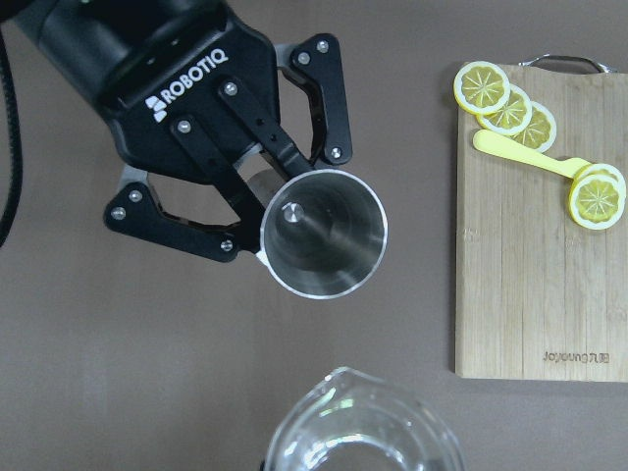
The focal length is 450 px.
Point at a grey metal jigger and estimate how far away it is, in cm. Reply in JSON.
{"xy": [324, 235], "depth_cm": 21.0}
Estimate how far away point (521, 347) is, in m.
0.46
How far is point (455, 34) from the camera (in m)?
0.50
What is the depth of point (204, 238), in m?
0.21
